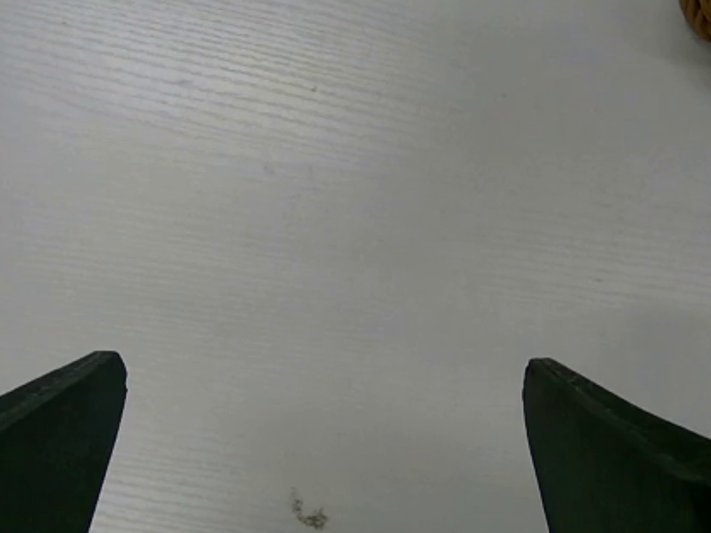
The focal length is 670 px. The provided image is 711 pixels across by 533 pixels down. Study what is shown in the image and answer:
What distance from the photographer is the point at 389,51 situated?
30.0 centimetres

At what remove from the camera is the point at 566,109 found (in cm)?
30.6

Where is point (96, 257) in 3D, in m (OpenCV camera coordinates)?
(-0.113, -0.004, 0.290)

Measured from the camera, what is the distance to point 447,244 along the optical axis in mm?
302

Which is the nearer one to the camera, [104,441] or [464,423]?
[104,441]

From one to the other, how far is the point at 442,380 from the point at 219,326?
0.339ft

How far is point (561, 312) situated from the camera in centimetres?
30.6

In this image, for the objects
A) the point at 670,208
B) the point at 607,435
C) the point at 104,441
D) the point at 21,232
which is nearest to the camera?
the point at 607,435

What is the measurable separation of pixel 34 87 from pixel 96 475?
0.702ft

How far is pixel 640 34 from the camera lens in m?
0.309

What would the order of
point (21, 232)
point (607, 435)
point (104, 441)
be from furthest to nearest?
point (21, 232) → point (104, 441) → point (607, 435)

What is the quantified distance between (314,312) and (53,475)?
18.9 centimetres

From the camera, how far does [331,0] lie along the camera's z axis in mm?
297

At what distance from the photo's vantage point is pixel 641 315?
12.19 inches

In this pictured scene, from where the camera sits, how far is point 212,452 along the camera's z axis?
0.294 metres

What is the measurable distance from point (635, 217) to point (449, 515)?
0.162m

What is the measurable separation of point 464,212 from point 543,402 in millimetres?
177

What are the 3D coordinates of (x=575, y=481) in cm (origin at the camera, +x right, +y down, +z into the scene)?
(3.8, 3.7, 11.4)

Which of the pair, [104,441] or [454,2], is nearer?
[104,441]

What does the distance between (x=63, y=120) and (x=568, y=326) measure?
24.3cm

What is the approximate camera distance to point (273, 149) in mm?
296

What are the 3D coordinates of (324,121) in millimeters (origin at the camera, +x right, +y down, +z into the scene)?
(-14, -64, 297)
